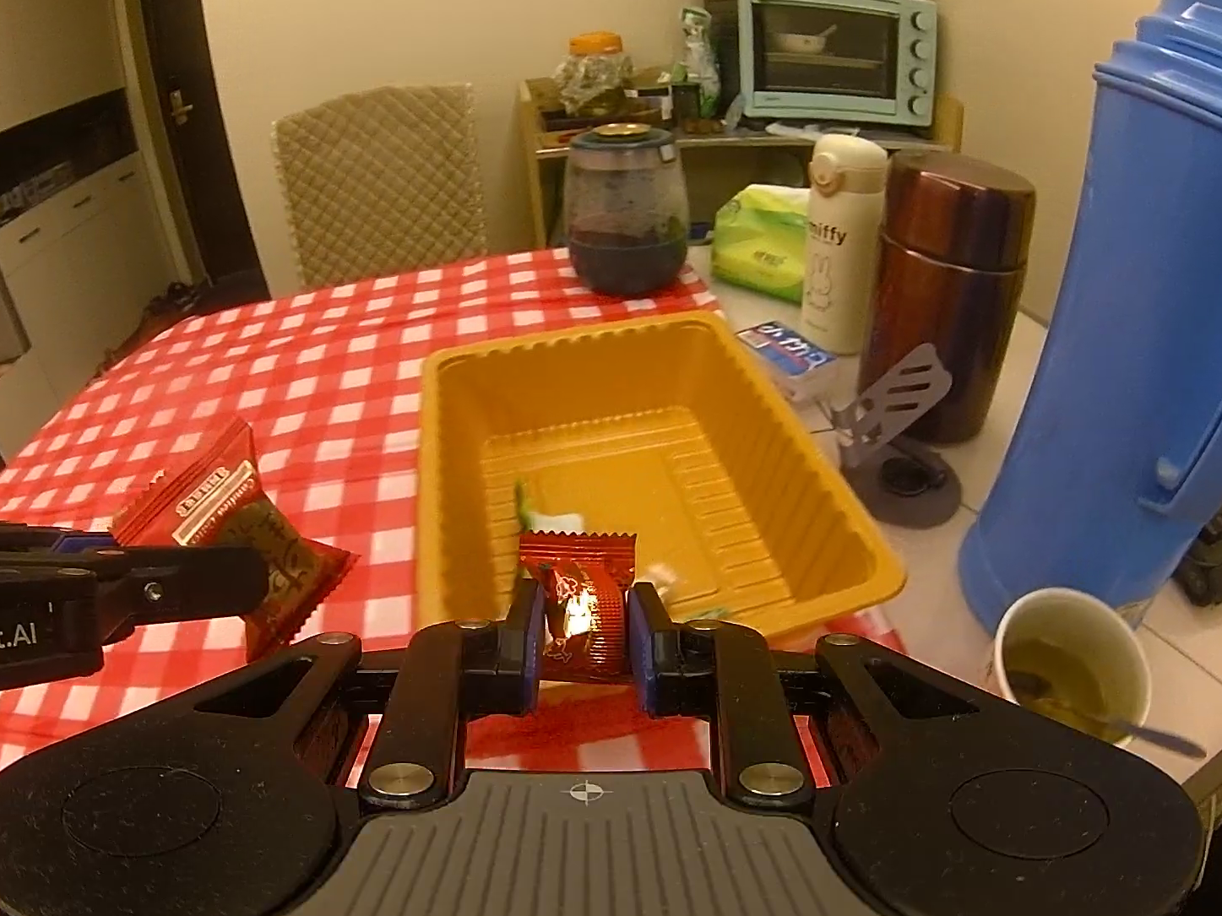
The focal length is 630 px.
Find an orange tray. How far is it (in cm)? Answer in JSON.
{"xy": [650, 427], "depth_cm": 45.4}
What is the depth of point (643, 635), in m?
0.11
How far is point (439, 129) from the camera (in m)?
1.14
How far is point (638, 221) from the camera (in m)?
0.57
